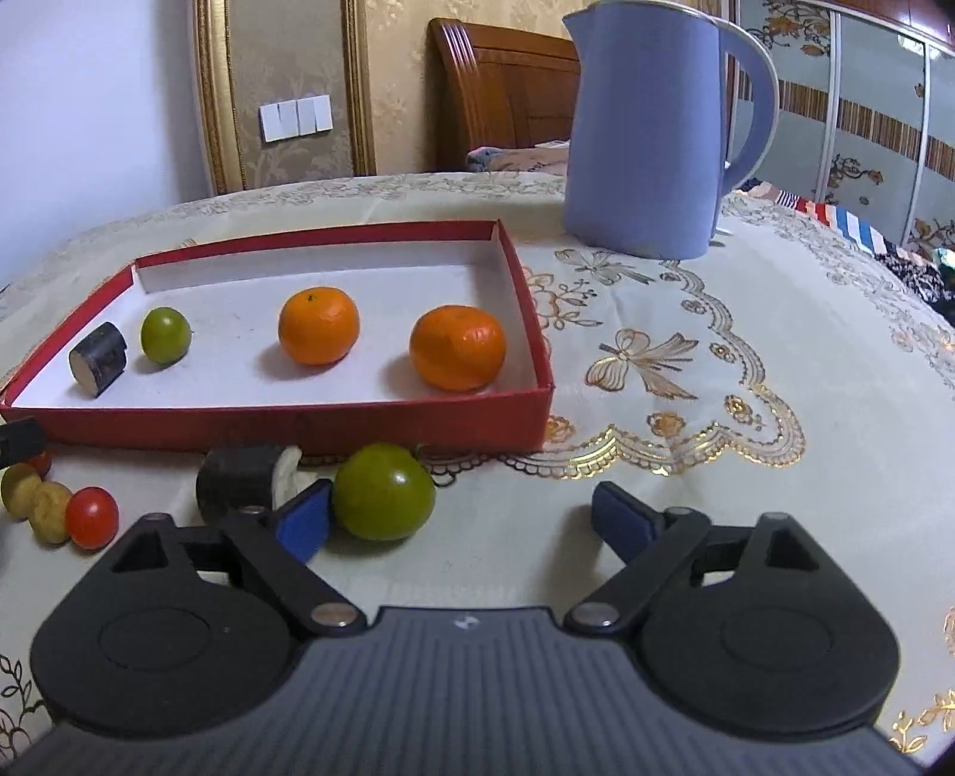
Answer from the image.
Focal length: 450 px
**Measure the width of the green fruit located at (382, 494) from the image.
[1] 149 millimetres
[2] 69 millimetres
[3] 15 millimetres
[4] 32 millimetres**
4

